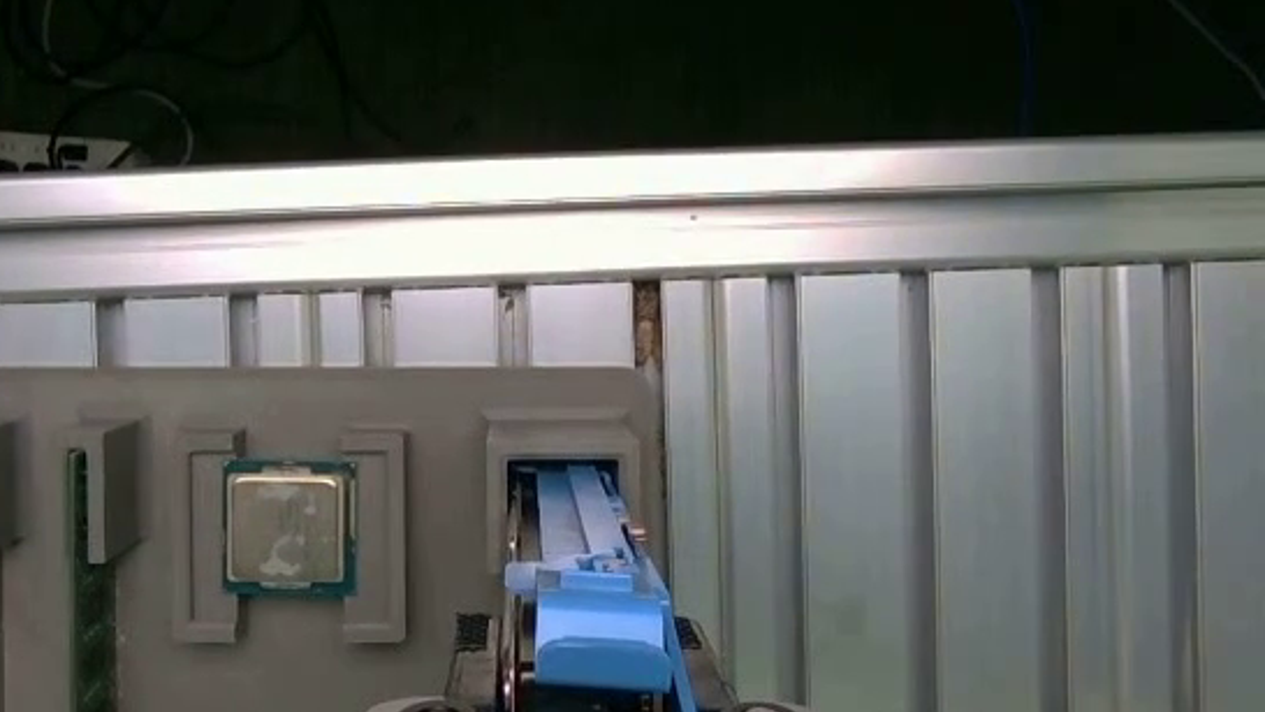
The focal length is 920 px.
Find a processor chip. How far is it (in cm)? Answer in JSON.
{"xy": [288, 541], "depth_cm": 25.2}
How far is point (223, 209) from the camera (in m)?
0.270
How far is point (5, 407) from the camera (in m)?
0.264
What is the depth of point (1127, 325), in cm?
27.4
